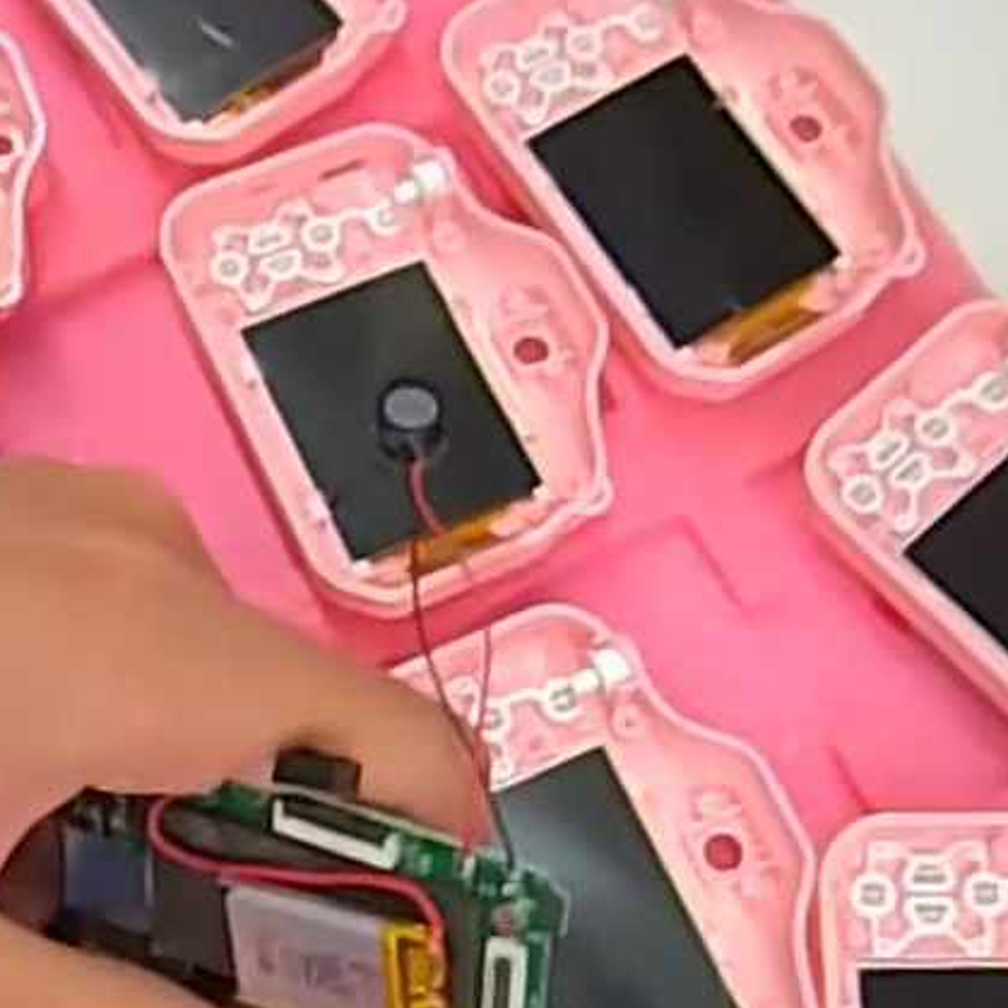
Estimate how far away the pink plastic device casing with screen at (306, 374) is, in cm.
29.5
